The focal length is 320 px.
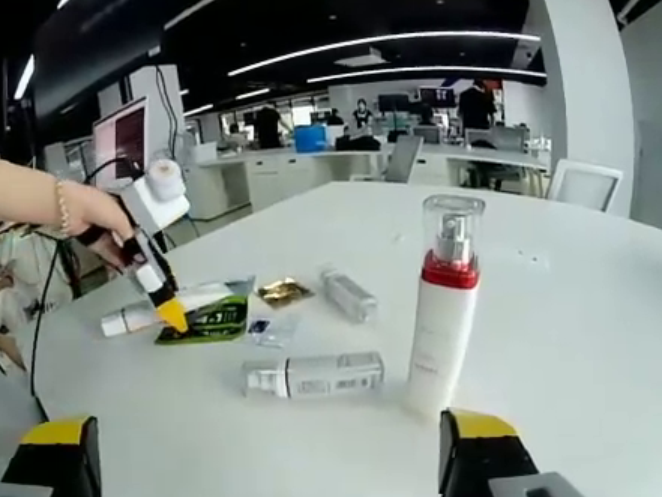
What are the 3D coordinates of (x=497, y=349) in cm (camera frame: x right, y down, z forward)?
(18.3, 10.0, 29.6)

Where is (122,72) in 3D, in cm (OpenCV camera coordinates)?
(-43.3, -41.3, 51.7)

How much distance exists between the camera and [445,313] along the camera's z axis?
19.1 cm

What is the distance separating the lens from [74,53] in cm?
50.4

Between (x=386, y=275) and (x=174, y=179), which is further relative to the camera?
(x=386, y=275)

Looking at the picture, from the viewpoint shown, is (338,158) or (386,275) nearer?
(386,275)

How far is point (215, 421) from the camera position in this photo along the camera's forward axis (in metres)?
0.23

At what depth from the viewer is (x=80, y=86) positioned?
537 mm

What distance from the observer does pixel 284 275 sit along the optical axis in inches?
19.54

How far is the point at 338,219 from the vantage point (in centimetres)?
76.2

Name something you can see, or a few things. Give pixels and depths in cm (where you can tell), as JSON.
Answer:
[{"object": "tube", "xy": [128, 319], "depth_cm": 34.9}, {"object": "red collar", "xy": [449, 275], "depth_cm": 18.5}, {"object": "small white bottle", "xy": [349, 292], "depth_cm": 37.4}, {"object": "clear bottle", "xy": [314, 376]}]

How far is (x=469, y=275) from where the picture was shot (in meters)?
0.18

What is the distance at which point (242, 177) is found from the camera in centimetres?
378.3

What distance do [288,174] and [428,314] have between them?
2.80m

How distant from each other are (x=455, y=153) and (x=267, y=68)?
4.00 metres

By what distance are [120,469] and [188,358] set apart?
0.15 meters

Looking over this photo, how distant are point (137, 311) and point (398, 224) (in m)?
0.55

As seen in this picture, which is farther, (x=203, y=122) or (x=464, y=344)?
(x=203, y=122)
